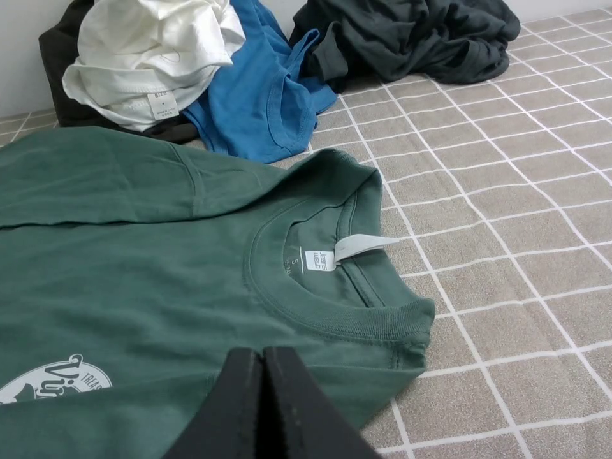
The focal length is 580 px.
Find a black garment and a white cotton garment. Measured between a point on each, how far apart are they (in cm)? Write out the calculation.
Black garment: at (442, 39), depth ~ 65.1 cm
White cotton garment: at (156, 43), depth ~ 59.9 cm
Offset in the image plane ~ 31.4 cm
Depth offset = 65.1 - 59.9 = 5.2 cm
Straight-line distance = sqrt(offset in the image plane**2 + depth offset**2) = sqrt(31.4**2 + 5.2**2) = 31.8 cm
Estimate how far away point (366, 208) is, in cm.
44.1
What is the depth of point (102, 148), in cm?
55.4
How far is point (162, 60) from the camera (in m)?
0.59
